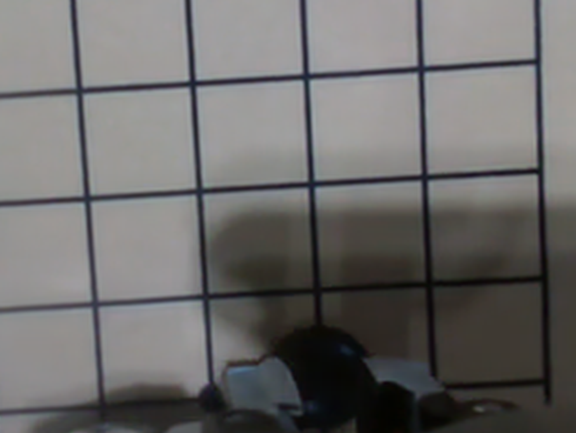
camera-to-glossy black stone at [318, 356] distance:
0.224 m.
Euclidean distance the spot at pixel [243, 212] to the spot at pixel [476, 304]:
0.054 m.
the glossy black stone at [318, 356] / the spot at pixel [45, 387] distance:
0.059 m.
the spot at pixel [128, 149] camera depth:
0.221 m.
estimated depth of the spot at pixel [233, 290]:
0.229 m.
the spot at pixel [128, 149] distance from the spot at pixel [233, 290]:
0.038 m.
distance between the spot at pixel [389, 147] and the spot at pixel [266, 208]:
0.029 m.
